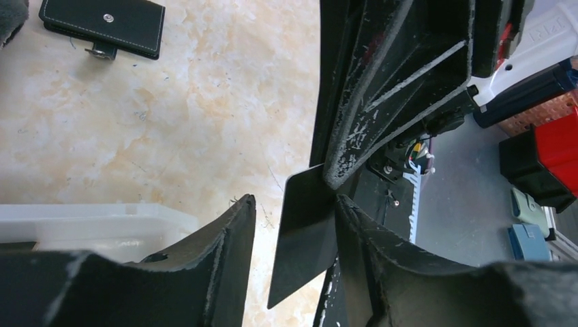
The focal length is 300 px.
Should the TCP slide left or right to align with the pale plastic box seen at [125, 231]? left
Please say distance from gripper finger tip until the card holder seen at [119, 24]. Give it in m. 0.296
How far from the camera would you say the pale plastic box seen at [125, 231] is? Give it in m. 0.258
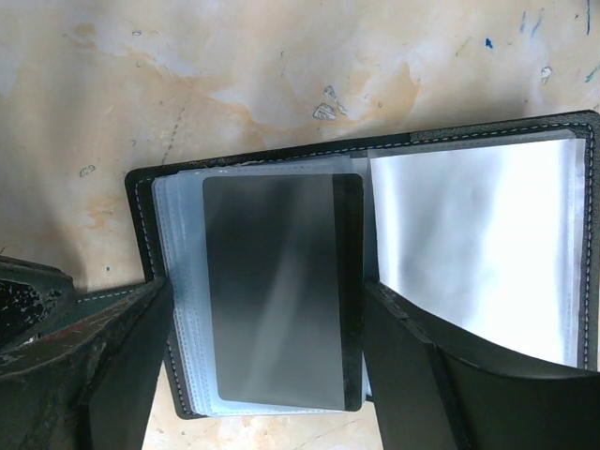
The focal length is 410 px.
Should the TCP slide left or right to align with the black card holder seen at [579, 124]? right
How far from the camera would you say the black card holder seen at [579, 124] is? Give it in m. 0.146
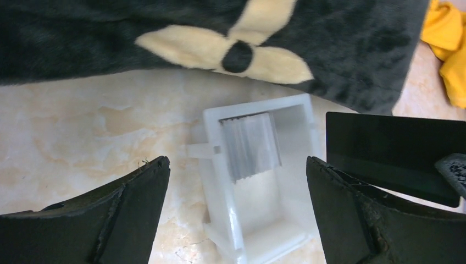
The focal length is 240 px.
Should the TCP slide left or right to align with the pale plastic box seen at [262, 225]? right
How far from the camera would you say the pale plastic box is? Give it in m. 0.306
